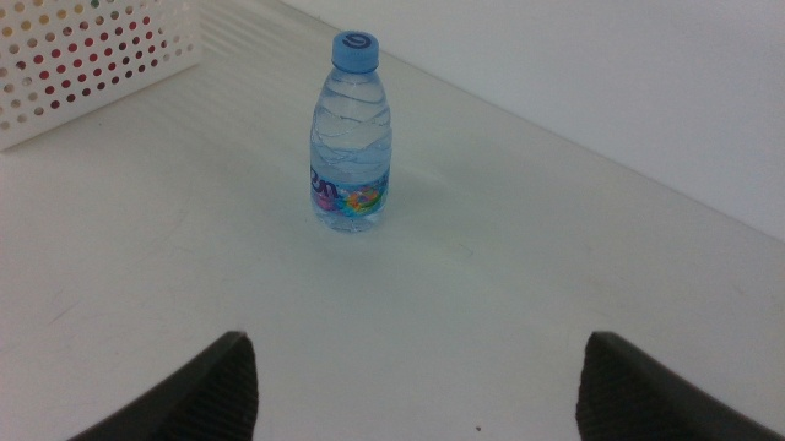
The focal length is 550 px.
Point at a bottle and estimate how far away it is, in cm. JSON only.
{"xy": [352, 139], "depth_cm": 40.8}
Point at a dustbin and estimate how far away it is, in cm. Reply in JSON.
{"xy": [85, 55], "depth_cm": 53.6}
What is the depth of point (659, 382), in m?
0.091
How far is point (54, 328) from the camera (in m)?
0.400
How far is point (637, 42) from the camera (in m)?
0.501
